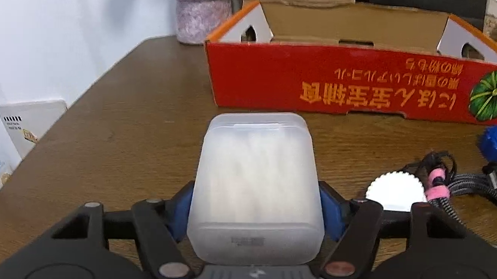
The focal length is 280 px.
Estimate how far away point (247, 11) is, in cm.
37.6
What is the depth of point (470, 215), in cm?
14.8
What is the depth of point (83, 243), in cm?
6.2
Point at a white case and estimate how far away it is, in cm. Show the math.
Pixel: (256, 202)
Opposite edges: (193, 189), (318, 189)
Span in the image = 318 − 193 = 125 px
Physical span ≈ 5.8 cm
Depth = focal length × physical span ÷ span in the image = 280 × 5.8 ÷ 125 = 13.0 cm
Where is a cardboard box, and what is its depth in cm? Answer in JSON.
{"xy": [362, 56], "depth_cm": 22.4}
